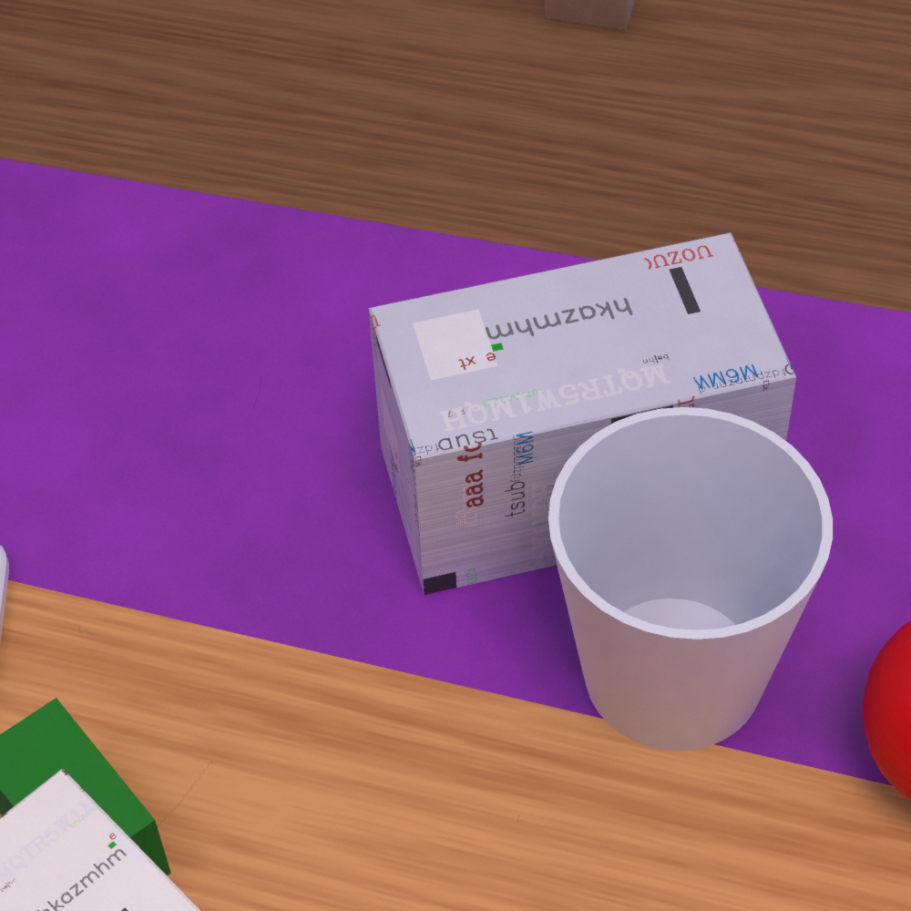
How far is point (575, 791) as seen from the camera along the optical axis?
672 millimetres

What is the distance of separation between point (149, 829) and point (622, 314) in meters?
0.22

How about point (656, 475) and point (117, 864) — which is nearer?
point (117, 864)

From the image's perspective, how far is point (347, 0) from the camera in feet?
6.69

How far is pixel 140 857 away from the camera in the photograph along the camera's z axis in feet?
1.56

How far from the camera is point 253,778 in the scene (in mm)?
678

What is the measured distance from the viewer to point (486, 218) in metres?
1.86

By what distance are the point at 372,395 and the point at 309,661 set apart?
0.11 metres

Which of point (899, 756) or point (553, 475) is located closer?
point (899, 756)

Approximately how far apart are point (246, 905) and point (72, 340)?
0.24 m

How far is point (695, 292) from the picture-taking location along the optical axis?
69.4 centimetres

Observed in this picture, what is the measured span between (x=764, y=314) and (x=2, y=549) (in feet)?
0.88

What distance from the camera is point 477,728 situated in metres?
0.69

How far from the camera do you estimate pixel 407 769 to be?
678mm

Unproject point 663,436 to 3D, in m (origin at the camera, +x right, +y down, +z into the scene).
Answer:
(0.064, -0.006, 0.657)

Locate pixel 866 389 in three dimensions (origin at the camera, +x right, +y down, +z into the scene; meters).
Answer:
(0.148, -0.024, 0.767)

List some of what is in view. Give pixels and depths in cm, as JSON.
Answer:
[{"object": "cup", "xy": [685, 561], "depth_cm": 69.6}]

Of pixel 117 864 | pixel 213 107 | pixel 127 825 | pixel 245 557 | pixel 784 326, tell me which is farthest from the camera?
pixel 213 107
